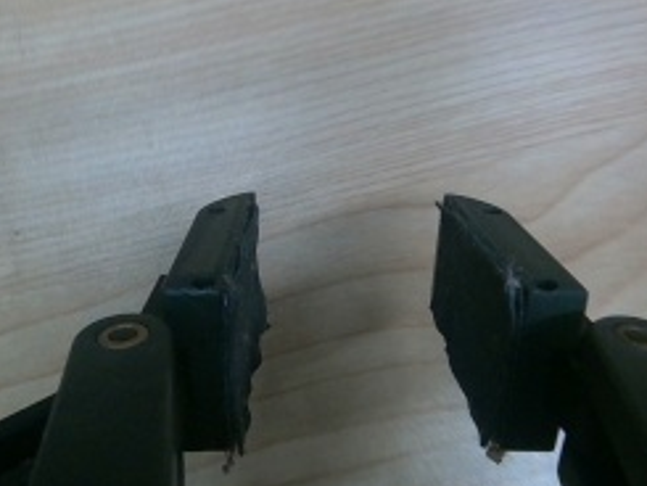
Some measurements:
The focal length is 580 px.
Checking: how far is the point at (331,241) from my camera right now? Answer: Approximately 12.7 cm
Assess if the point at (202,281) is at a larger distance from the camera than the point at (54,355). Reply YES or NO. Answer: NO
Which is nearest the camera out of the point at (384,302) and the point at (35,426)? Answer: The point at (35,426)
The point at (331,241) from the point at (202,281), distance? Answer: Approximately 5.4 cm
